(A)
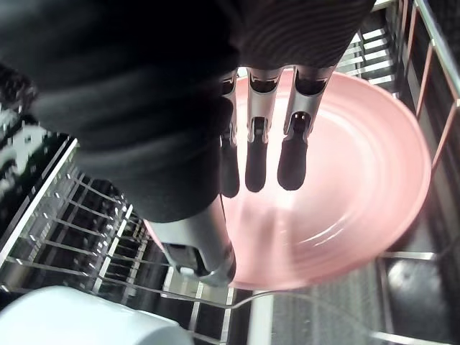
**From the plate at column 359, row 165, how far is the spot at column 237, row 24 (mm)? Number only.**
166

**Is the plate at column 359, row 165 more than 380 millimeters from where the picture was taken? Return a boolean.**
False

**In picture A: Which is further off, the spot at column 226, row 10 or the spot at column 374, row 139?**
spot at column 374, row 139

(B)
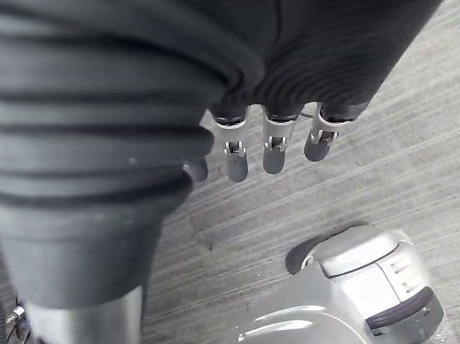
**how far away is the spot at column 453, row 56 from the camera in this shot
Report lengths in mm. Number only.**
539

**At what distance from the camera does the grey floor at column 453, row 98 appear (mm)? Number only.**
524

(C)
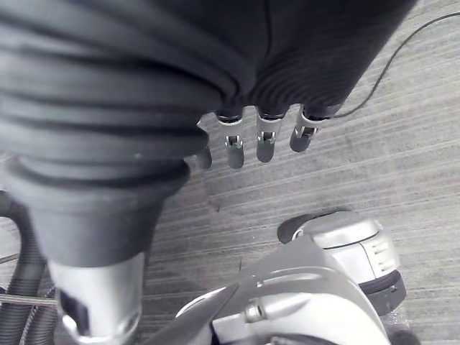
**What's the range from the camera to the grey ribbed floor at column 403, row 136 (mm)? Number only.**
514

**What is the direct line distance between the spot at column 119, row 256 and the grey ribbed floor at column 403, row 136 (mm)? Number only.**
652

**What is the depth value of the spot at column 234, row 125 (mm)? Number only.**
173

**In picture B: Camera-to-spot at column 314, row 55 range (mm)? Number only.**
84

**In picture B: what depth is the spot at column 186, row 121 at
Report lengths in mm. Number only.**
64

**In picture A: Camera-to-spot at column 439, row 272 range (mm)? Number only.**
152

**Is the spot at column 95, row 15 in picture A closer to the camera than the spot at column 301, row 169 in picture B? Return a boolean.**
True

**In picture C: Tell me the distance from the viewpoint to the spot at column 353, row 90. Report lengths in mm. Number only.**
556

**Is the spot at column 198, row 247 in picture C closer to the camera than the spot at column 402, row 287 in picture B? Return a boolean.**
False

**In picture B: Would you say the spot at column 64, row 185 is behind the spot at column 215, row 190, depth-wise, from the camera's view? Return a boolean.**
False

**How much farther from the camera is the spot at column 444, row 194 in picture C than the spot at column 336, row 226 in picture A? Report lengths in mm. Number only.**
321

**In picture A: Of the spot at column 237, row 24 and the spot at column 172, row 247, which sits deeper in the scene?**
spot at column 172, row 247

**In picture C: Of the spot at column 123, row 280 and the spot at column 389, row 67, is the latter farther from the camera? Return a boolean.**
True

